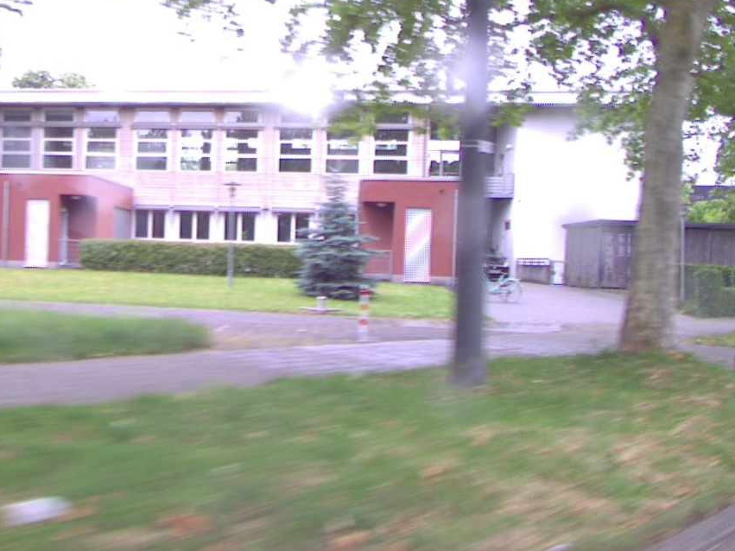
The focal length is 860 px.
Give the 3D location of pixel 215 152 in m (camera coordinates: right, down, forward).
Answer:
(-7.46, -5.87, 41.81)

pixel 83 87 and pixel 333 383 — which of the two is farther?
pixel 83 87

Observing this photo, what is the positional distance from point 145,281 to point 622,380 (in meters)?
19.1

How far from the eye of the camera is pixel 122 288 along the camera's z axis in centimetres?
2425

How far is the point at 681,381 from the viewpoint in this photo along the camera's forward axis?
10484 millimetres

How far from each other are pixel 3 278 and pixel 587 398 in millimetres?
21476

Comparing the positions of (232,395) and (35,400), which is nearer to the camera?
(35,400)

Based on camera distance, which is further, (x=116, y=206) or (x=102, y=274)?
(x=116, y=206)

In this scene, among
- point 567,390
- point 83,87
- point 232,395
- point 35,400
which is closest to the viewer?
point 35,400

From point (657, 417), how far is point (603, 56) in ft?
45.5

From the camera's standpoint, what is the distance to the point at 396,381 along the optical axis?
9867 mm

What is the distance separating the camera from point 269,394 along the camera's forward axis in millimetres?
8193

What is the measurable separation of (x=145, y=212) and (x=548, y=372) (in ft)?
125

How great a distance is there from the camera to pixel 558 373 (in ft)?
35.9

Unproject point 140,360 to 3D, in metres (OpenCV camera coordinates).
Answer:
(-2.73, 1.01, 10.11)

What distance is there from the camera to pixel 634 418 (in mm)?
8325

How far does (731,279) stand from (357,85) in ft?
58.5

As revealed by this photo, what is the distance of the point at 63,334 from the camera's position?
1064 centimetres

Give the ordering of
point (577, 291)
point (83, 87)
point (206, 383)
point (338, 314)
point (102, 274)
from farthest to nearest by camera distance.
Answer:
point (83, 87) → point (577, 291) → point (102, 274) → point (338, 314) → point (206, 383)

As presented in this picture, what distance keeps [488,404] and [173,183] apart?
35596 mm

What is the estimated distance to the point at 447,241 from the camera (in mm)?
34316

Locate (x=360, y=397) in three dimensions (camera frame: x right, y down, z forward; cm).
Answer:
(-8, 108, 806)

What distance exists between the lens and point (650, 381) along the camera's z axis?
34.4ft
